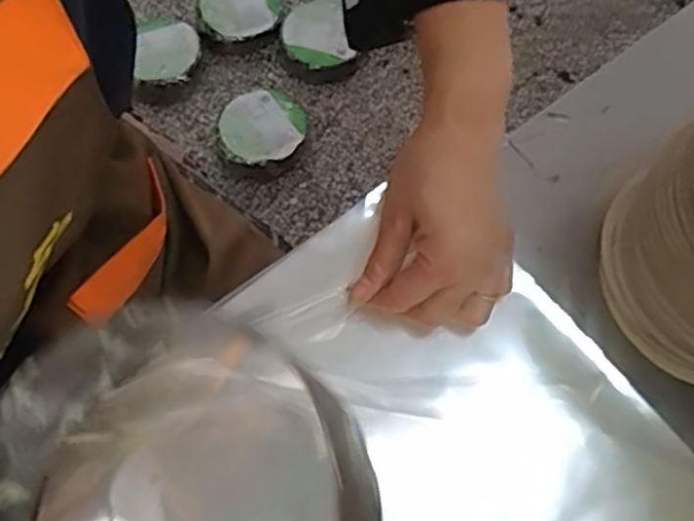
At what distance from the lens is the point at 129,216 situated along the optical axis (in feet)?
1.393

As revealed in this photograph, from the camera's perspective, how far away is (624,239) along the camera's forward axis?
449mm

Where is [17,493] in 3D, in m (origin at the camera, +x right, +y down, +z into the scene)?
(-0.158, 0.111, 0.327)

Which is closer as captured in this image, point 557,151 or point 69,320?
point 69,320

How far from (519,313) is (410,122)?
3.127ft

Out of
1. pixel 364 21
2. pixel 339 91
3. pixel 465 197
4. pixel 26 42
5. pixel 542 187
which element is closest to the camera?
pixel 26 42

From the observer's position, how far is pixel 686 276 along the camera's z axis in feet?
1.340

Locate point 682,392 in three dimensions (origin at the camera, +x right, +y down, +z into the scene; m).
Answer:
(0.214, 0.084, 0.451)

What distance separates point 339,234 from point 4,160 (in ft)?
0.806

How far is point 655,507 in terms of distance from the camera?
16.01 inches

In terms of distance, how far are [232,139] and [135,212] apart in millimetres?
837

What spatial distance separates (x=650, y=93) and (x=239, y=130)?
2.727 ft

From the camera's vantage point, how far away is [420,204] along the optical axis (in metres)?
0.374

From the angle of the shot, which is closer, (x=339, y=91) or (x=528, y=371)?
(x=528, y=371)

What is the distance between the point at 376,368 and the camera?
453mm

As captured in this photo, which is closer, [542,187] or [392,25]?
[392,25]

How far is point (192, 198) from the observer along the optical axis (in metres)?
0.488

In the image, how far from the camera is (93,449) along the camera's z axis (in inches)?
19.95

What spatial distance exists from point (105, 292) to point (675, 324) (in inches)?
13.73

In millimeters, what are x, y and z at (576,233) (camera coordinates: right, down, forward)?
(159, -19, 488)

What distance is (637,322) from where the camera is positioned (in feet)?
1.505

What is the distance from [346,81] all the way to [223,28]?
25.6 cm

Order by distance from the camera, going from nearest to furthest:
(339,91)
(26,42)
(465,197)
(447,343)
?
1. (26,42)
2. (465,197)
3. (447,343)
4. (339,91)
